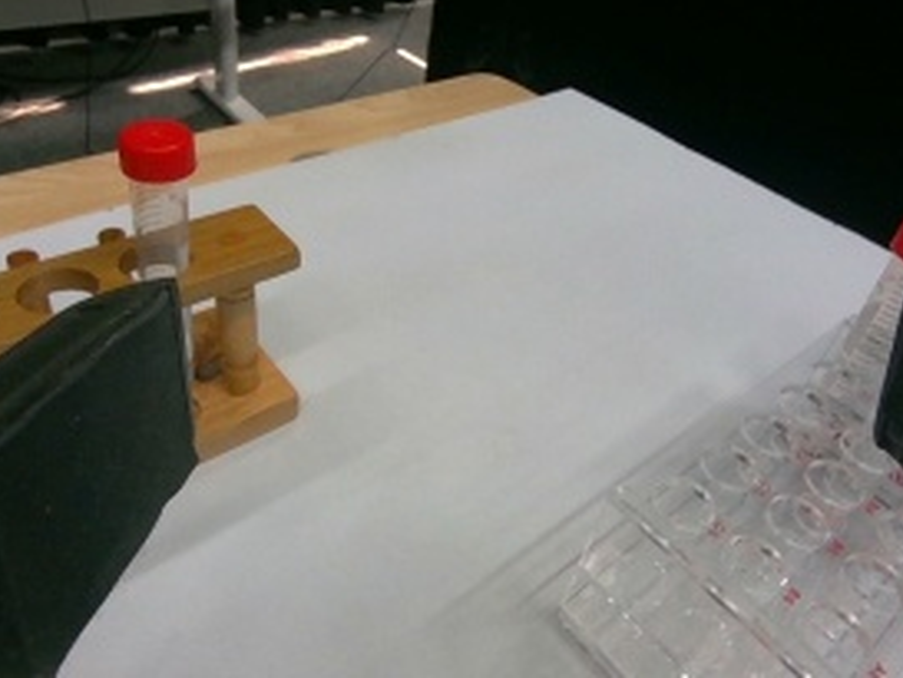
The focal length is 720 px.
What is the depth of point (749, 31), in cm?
108.2
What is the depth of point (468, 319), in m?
0.37
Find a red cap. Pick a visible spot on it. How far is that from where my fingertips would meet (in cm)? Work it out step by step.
Where the fingertips would meet: at (527, 329), depth ≈ 11.4 cm
Red cap: at (157, 140), depth ≈ 20.6 cm
Forward = object depth - fingertip depth = 20.6 - 11.4 = 9.2 cm
Right of the fingertips ≈ -9.9 cm
Down from the fingertips ≈ -4.8 cm
Distance = √(forward² + right² + down²) = √(9.2² + (-9.9)² + (-4.8)²) = 14.3 cm
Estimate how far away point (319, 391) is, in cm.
31.5
